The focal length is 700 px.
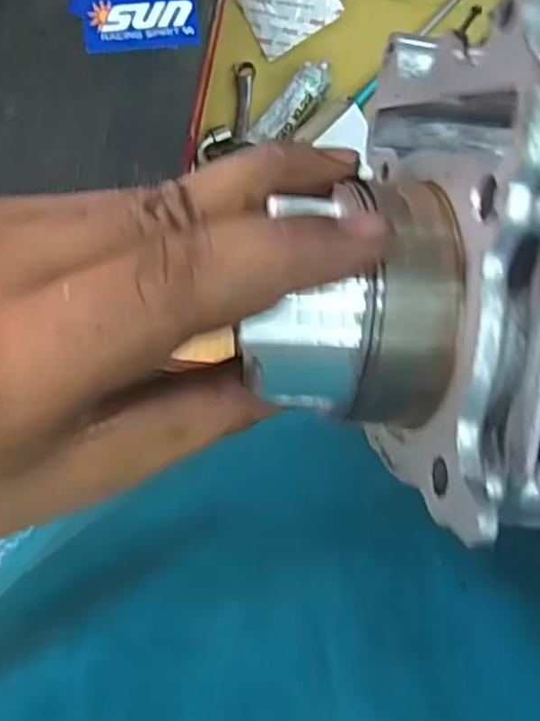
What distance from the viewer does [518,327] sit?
0.146 meters

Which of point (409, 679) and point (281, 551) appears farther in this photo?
point (281, 551)

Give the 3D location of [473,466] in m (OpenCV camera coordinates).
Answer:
(0.043, 0.022, 0.151)

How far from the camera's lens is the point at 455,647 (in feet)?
0.674

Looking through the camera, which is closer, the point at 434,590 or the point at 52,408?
the point at 52,408

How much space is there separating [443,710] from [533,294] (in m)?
0.113

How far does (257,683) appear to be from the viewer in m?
0.198

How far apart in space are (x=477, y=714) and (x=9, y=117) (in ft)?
1.339

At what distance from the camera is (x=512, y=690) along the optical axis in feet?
0.639

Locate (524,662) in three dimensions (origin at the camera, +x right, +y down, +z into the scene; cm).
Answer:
(6.9, 8.0, 20.0)

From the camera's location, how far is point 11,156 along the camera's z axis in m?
0.438

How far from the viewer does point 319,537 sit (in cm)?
23.0

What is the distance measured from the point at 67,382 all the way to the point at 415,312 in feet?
0.234

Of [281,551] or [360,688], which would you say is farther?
[281,551]

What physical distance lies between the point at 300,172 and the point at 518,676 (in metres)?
0.145

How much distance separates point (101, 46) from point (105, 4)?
2.8 centimetres

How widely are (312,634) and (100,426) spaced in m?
0.087

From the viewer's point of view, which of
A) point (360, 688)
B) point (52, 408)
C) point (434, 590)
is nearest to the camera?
point (52, 408)

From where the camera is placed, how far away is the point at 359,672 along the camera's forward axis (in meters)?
0.201

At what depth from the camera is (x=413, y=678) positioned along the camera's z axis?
0.200 m

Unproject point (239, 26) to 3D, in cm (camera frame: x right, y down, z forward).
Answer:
(-2.8, -29.6, 58.2)

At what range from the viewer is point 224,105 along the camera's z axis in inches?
23.60

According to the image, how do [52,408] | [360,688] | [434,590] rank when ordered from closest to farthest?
[52,408] < [360,688] < [434,590]
